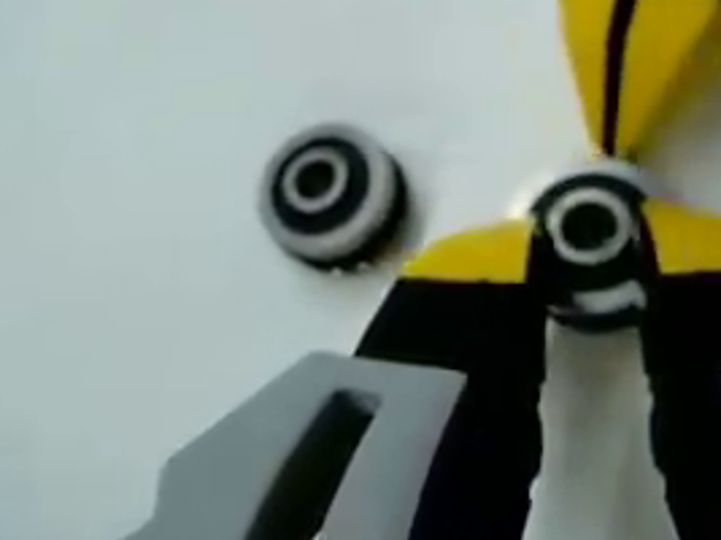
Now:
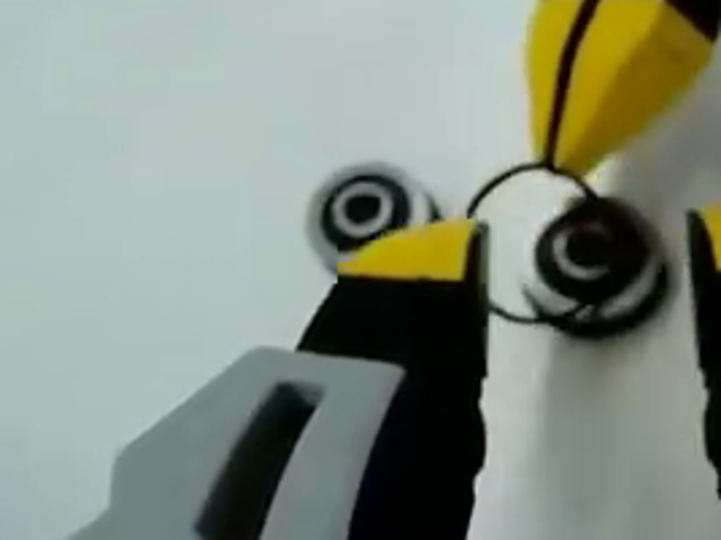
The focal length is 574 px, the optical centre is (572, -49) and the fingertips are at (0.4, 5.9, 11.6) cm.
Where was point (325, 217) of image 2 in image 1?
[275, 193]
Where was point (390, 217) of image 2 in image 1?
[344, 187]
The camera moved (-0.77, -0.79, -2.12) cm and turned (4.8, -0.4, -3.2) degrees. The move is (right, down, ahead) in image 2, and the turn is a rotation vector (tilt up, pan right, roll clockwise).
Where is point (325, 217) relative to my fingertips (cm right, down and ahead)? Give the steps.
In image 1: (275, 193)
Lens distortion: too large to triangulate
Depth ≈ 15.7 cm
Right of the camera ≈ -7.9 cm
Down from the camera ≈ 8.5 cm
Offset = (right, down, depth) - fingertips = (-7.9, 8.5, 15.7) - (0.4, 5.9, 11.6) = (-8.3, 2.6, 4.1) cm
Between the fingers? no
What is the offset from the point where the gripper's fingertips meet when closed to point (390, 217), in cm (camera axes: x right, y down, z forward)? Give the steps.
In image 1: (344, 187)
Lens distortion: noticeable, but triangulation still works here
With the camera's turn undone = (344, 187) rotated by (-4.8, 0.4, 3.2) degrees = (325, 231)
Disparity in x = 325 - 390 = -65 px
Pixels from centre = 325 - 572 = -247 px
Depth = (focal length × move right - pixels from centre × move ahead) / disparity = (574 × (-0.77) - (-247) × (-2.12)) / (-65) = (-441.98 - 523.64) / (-65) = -965.62 / (-65) = 14.9 cm
Right of the camera ≈ -5.3 cm
Down from the camera ≈ 7.8 cm
Offset = (right, down, depth) - fingertips = (-5.3, 7.8, 14.9) - (0.4, 5.9, 11.6) = (-5.7, 1.9, 3.3) cm
Between the fingers? no
